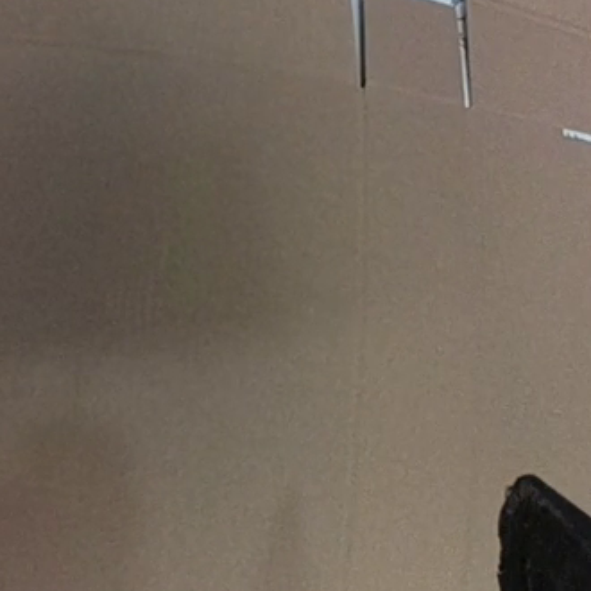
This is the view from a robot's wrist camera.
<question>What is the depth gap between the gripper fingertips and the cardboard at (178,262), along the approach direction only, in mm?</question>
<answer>140 millimetres</answer>
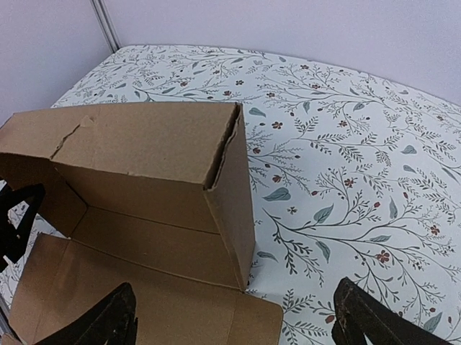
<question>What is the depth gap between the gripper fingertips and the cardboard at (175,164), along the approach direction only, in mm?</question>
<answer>36 millimetres</answer>
